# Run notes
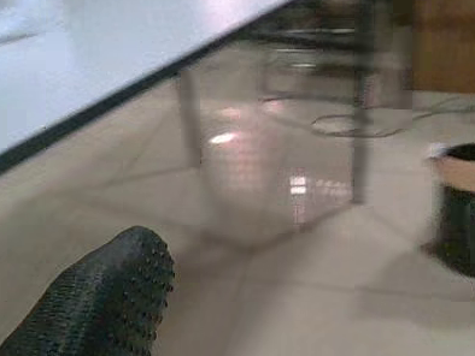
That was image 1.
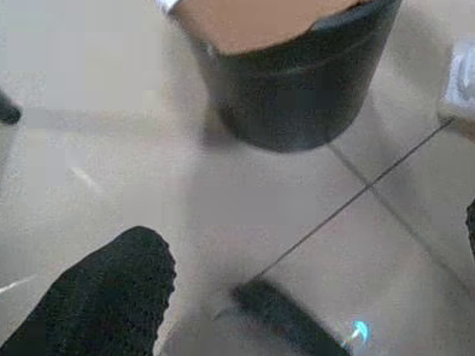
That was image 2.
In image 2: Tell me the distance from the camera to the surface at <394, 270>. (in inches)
21.6 inches
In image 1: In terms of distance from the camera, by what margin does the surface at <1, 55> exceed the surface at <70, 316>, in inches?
20.1 inches
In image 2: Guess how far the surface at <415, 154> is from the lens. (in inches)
23.4 inches
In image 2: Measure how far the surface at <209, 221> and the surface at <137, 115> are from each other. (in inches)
6.8 inches
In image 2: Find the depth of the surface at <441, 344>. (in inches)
20.1 inches
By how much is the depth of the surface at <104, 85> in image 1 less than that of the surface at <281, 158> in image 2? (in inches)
5.5 inches
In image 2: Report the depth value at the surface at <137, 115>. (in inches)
25.7 inches
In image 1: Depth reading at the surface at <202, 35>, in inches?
23.2 inches
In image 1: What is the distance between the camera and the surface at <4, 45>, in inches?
24.0 inches
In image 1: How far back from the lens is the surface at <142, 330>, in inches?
3.4 inches
